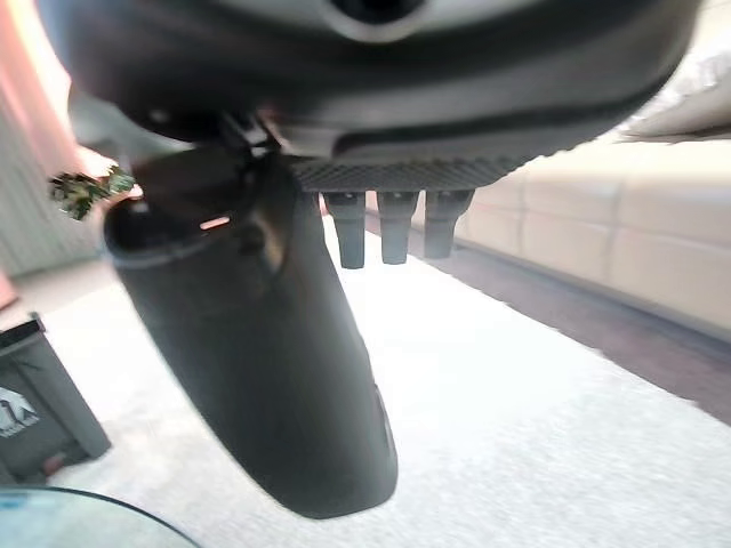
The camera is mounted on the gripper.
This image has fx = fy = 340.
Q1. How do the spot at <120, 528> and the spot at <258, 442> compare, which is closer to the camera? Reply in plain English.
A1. Weighing the spot at <120, 528> against the spot at <258, 442> for camera distance, the nearer is the spot at <258, 442>.

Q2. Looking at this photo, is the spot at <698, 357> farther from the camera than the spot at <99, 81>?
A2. Yes.

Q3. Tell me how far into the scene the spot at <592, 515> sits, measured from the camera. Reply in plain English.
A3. The picture puts the spot at <592, 515> at a depth of 414 millimeters.

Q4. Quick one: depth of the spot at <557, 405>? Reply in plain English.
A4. The spot at <557, 405> sits 572 millimeters from the camera.

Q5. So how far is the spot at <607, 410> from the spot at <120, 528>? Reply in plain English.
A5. The spot at <120, 528> lies at a distance from the spot at <607, 410> of about 630 millimeters.

